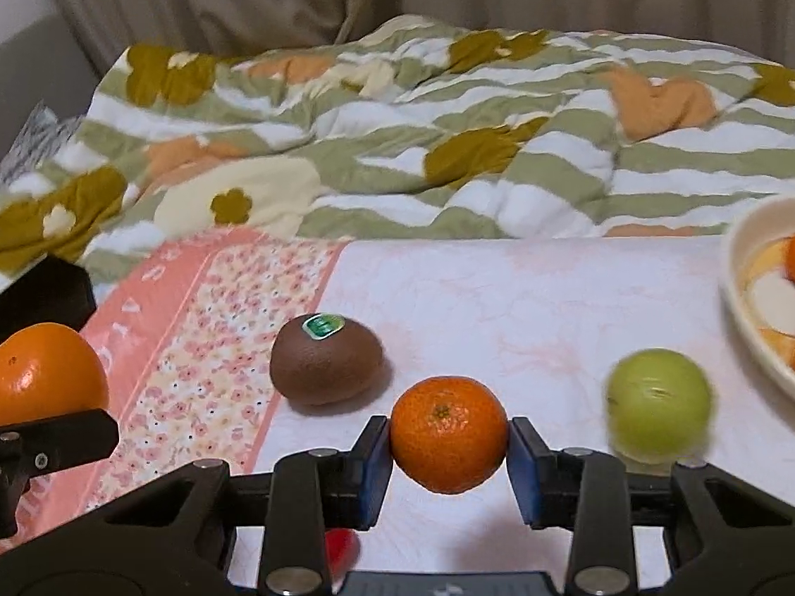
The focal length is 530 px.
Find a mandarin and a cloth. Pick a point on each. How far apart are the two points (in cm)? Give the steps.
Mandarin: pixel (448, 444), depth ≈ 12.1 cm
Cloth: pixel (543, 307), depth ≈ 31.6 cm
Offset in the image plane ≈ 6.6 cm
Depth offset = 31.6 - 12.1 = 19.5 cm
Distance = √(offset in the image plane² + depth offset²) = √(6.6² + 19.5²) = 20.6 cm
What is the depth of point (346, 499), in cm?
9.7
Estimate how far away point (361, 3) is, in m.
1.166
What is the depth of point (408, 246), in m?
0.376
